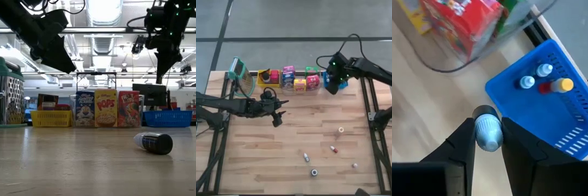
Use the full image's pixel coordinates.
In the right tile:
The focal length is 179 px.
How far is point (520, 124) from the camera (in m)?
0.28
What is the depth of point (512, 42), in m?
0.29
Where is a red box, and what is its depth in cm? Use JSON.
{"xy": [461, 19], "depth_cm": 15.6}
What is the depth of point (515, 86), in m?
0.28
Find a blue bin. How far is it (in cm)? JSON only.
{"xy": [544, 76], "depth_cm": 25.8}
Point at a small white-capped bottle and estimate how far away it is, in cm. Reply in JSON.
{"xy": [488, 132], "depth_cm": 9.1}
